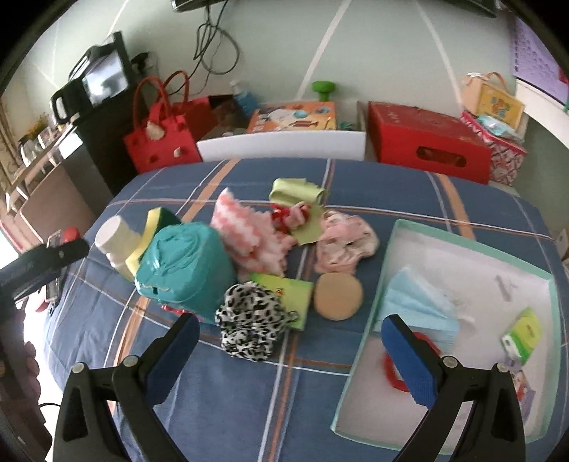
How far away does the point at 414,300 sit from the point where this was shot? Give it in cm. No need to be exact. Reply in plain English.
The point at 414,300 lies at roughly 17 centimetres from the camera.
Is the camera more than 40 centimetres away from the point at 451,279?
No.
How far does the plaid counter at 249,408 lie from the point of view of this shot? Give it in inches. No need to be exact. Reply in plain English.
The distance between the lens and the plaid counter at 249,408 is 6 inches.
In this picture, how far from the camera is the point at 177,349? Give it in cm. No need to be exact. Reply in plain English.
Along the camera's viewing axis, the point at 177,349 is 8 centimetres out.
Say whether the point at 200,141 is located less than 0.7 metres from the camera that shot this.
Yes.
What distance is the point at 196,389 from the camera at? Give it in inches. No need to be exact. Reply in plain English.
In camera coordinates, the point at 196,389 has a depth of 7 inches.
